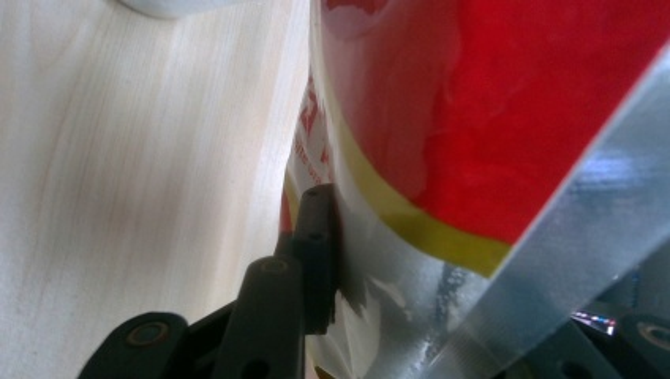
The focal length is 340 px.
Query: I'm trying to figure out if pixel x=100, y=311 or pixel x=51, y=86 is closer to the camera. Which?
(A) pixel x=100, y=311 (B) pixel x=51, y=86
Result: (B)
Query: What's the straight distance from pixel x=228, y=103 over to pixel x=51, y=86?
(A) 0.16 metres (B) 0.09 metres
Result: (B)
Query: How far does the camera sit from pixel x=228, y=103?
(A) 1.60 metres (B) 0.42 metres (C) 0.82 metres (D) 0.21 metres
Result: (D)
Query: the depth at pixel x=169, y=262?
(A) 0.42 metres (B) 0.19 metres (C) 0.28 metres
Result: (B)
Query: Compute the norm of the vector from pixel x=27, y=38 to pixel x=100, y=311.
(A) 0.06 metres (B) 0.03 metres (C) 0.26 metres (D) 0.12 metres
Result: (D)
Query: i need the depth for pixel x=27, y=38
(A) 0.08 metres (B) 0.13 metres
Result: (B)
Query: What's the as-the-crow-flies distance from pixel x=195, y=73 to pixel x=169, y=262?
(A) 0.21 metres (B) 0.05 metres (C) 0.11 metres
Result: (C)
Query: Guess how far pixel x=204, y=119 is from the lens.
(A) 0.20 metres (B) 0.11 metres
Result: (A)
